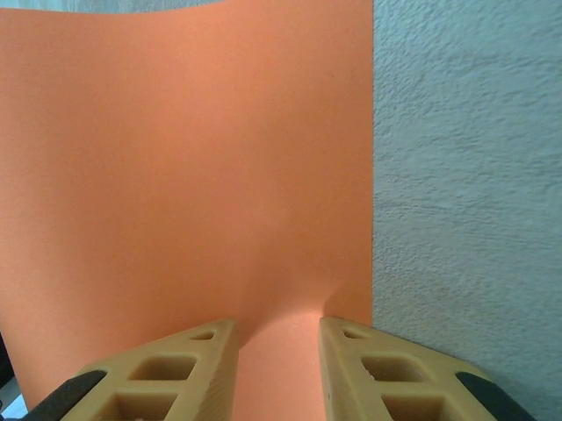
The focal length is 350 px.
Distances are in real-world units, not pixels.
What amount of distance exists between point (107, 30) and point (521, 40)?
0.289 feet

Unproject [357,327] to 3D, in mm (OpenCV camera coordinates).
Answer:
(19, 29, 83)

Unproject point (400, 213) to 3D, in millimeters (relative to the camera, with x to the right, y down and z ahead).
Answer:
(22, 1, 63)

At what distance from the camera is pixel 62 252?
11.7 cm

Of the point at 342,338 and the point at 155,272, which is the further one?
the point at 155,272

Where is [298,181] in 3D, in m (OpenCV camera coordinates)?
(0.004, -0.006, 0.073)

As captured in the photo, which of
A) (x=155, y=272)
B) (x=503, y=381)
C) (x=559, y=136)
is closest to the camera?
(x=559, y=136)

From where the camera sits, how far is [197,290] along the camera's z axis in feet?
0.328

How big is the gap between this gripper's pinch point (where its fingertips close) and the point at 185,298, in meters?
0.030

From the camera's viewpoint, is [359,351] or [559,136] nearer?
[559,136]

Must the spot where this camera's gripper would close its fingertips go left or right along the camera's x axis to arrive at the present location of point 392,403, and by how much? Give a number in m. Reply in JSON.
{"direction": "right", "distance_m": 0.019}

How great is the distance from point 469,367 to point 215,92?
0.075m

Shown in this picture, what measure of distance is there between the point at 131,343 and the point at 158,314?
0.75 inches

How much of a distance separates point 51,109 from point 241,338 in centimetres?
8.9

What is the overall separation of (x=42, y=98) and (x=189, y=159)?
2.20 inches

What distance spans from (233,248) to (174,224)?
0.061 feet

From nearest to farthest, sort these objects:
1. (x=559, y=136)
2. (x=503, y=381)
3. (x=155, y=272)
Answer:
(x=559, y=136), (x=503, y=381), (x=155, y=272)

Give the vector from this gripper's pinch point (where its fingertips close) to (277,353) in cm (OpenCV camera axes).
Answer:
(-0.1, 0.8, 0.5)

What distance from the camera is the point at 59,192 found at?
110 millimetres

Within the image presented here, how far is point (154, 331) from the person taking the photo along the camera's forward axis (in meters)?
0.111

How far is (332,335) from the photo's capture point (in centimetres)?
7.8

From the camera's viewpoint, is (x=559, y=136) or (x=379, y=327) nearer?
(x=559, y=136)

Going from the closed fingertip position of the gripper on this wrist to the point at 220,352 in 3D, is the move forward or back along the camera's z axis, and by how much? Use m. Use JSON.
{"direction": "back", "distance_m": 0.021}

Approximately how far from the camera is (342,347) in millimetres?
73

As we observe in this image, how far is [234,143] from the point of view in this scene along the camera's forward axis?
0.077 m

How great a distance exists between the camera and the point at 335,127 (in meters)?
0.063

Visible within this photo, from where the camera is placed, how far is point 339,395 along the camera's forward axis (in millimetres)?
70
